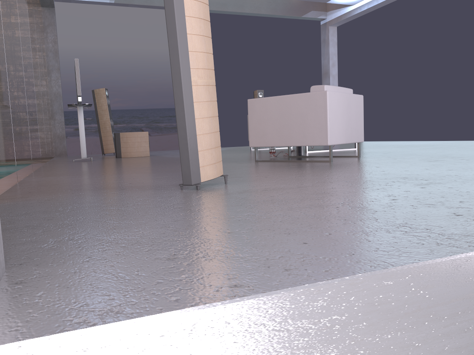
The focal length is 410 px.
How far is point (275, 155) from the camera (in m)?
5.636
